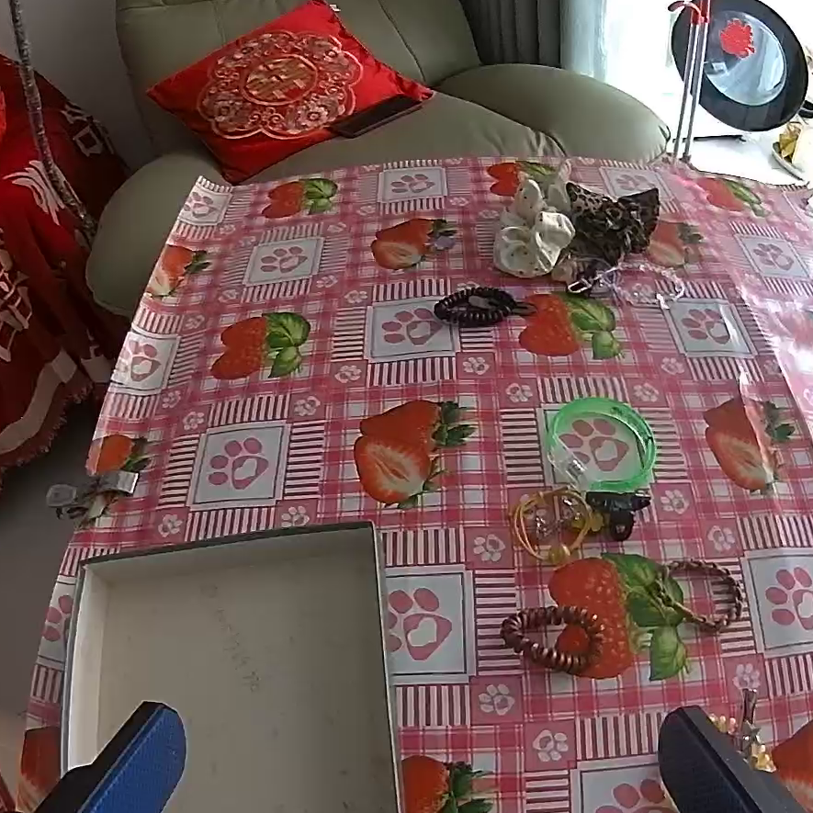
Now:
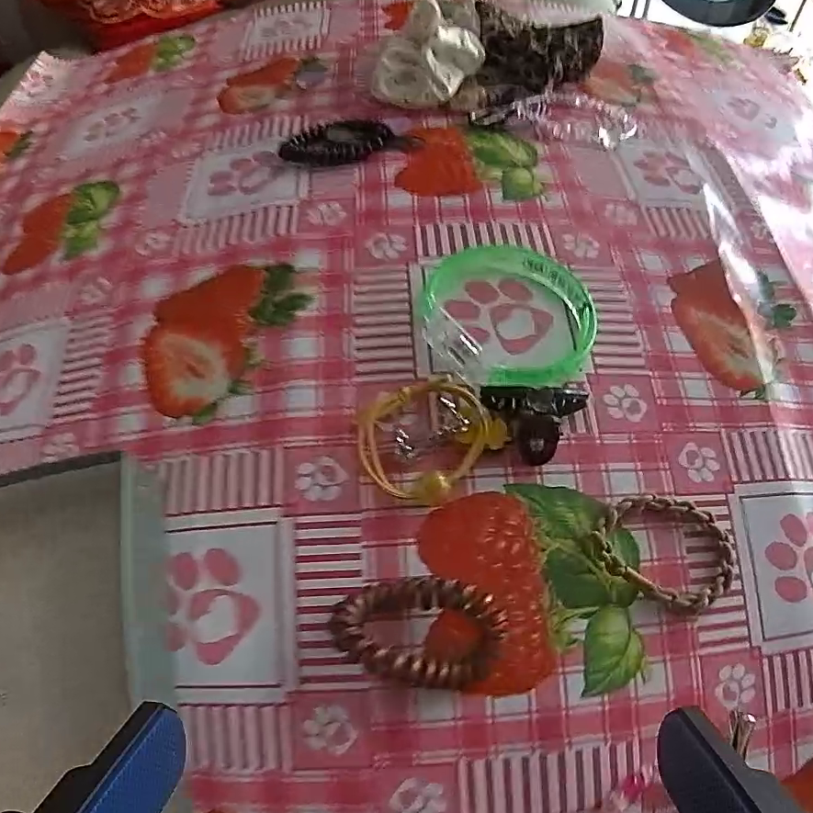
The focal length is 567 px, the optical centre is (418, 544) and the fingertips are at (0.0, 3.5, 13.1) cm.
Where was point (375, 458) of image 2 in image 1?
[525, 536]
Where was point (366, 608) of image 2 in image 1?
[523, 624]
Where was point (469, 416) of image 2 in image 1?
[580, 511]
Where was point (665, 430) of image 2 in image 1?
[699, 518]
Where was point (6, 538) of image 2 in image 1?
[256, 575]
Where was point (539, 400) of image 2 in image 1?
[621, 501]
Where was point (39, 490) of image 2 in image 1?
[292, 545]
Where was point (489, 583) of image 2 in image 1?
[593, 611]
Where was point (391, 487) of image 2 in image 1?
[536, 554]
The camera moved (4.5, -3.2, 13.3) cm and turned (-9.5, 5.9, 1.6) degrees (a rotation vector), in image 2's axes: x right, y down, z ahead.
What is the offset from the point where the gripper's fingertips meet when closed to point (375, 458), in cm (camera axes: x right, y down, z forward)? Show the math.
Same point in image 1: (525, 536)
Lens distortion: small
Without the rotation = (525, 536) rotated by (9.5, -5.9, -1.6) degrees = (465, 439)
Shift in x = 465 - 375 = 90 px
Pixels from centre = 465 - 418 = 47 px
Depth = (focal length * move right - pixels from centre * move ahead) / shift = (567 * 4.5 - 47 * 13.3) / 90 = (2551.5 - 625.1) / 90 = 1926.4 / 90 = 21.4 cm
Right of the camera = (x - centre x) * depth / focal length = (375 - 418) * 21.4 / 567 = -1.6 cm
Down from the camera = (y - centre y) * depth / focal length = (458 - 544) * 21.4 / 567 = -3.2 cm
Offset = (right, down, depth) - fingertips = (-1.6, -3.2, 21.4) - (0.0, 3.5, 13.1) = (-1.6, -6.7, 8.3) cm
Between the fingers? no
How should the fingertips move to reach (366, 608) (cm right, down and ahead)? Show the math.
Same point in image 1: (523, 624)
Lens distortion: small
Without the rotation = (523, 624) rotated by (9.5, -5.9, -1.6) degrees = (464, 527)
Shift in x = 464 - 366 = 98 px
Pixels from centre = 464 - 418 = 46 px
Depth = (focal length * move right - pixels from centre * move ahead) / shift = (567 * 4.5 - 46 * 13.3) / 98 = (2551.5 - 611.8) / 98 = 1939.7 / 98 = 19.8 cm
Right of the camera = (x - centre x) * depth / focal length = (366 - 418) * 19.8 / 567 = -1.8 cm
Down from the camera = (y - centre y) * depth / focal length = (608 - 544) * 19.8 / 567 = 2.2 cm
Offset = (right, down, depth) - fingertips = (-1.8, 2.2, 19.8) - (0.0, 3.5, 13.1) = (-1.8, -1.3, 6.7) cm
Between the fingers? no
